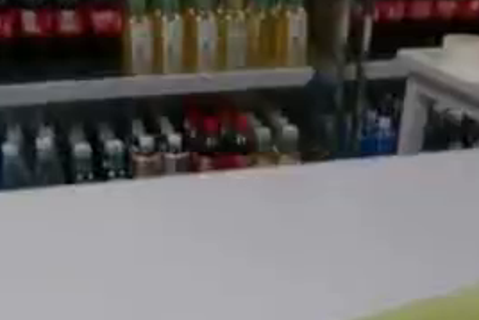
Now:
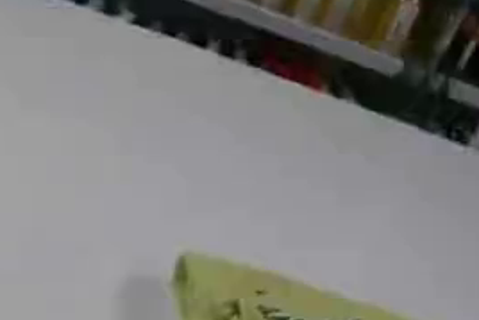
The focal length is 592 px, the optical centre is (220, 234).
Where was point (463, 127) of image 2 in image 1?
[392, 95]
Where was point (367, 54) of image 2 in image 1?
[276, 75]
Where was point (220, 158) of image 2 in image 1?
[219, 303]
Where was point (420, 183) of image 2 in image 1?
[393, 224]
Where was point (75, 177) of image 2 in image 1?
out of view
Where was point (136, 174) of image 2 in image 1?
out of view
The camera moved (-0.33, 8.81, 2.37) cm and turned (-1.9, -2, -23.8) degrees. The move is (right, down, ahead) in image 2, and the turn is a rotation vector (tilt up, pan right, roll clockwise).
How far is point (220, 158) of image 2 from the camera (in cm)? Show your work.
Match in image 1: (219, 303)
Lens distortion: small
Corrected for the turn = (219, 303) rotated by (1.9, 2, 23.8) degrees = (215, 282)
Disparity in y = 282 − 158 = 124 px
Pixels from centre = 282 − 234 = 48 px
Depth = (focal length × move down − pixels from centre × move ahead) ÷ disparity = (592 × 8.81 − 48 × 2.37) ÷ 124 = (5215.52 − 113.76) ÷ 124 = 5101.76 ÷ 124 = 41.1 cm
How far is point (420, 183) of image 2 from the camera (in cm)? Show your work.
Match in image 1: (393, 224)
Lens distortion: small
Corrected for the turn = (393, 224) rotated by (1.9, 2, 23.8) degrees = (408, 280)
Disparity in y = 280 − 183 = 97 px
Pixels from centre = 280 − 234 = 46 px
Depth = (focal length × move down − pixels from centre × move ahead) ÷ disparity = (592 × 8.81 − 46 × 2.37) ÷ 97 = (5215.52 − 109.02) ÷ 97 = 5106.5 ÷ 97 = 52.6 cm
